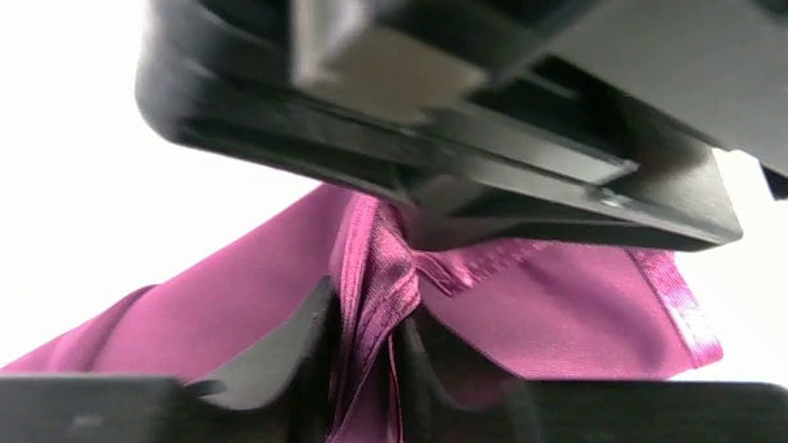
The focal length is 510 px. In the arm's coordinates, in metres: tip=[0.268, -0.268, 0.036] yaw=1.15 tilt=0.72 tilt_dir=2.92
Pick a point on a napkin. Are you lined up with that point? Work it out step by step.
Napkin: pixel (374, 306)
Going straight down, the gripper lands at: (360, 292)
Gap right in the image: about 0.006 m
Gap up in the image: about 0.003 m
Image right, in the arm's axes = (cos(yaw), sin(yaw)) = (cos(1.15), sin(1.15)) = (0.408, 0.913)
Image up, in the arm's axes = (-sin(yaw), cos(yaw)) = (-0.913, 0.408)
Move = gap right * image right + gap up * image up = 0.006 * (0.408, 0.913) + 0.003 * (-0.913, 0.408) = (0.000, 0.007) m
Target = tip + move = (0.268, -0.268) + (0.000, 0.007) = (0.268, -0.261) m
Length of the move = sqrt(0.000^2 + 0.007^2) = 0.007 m
Lined up (within 0.02 m)? 0.007 < 0.02, so yes
